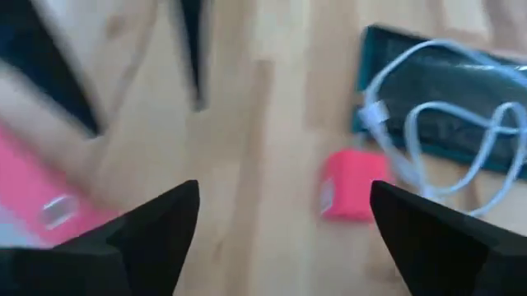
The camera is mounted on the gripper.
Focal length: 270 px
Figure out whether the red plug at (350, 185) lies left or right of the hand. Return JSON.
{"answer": "right"}
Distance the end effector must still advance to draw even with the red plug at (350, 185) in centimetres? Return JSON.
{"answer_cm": 4.6}
